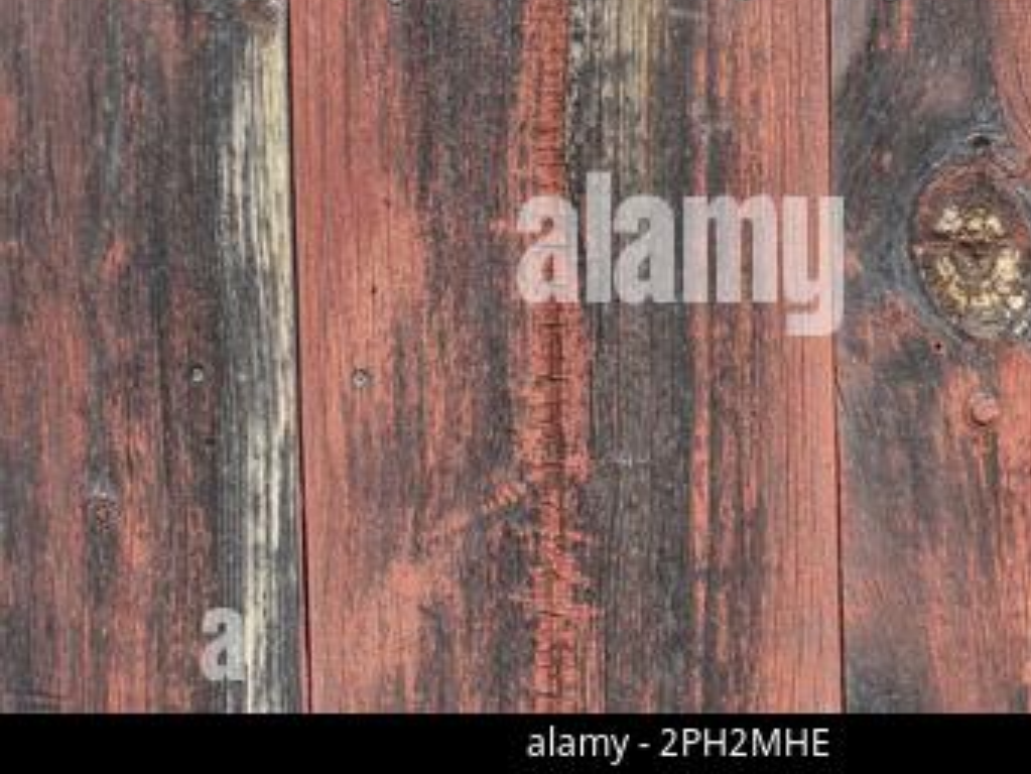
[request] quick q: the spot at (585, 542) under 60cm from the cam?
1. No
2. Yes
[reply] 1
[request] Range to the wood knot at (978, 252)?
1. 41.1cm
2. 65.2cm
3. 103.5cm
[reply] 3
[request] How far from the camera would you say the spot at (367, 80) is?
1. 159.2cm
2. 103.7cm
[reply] 2
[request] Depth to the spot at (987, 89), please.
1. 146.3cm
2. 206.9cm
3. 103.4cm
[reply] 3
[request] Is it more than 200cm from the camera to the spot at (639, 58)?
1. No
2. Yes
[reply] 1
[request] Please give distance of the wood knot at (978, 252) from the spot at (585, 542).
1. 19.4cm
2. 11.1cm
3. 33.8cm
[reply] 1
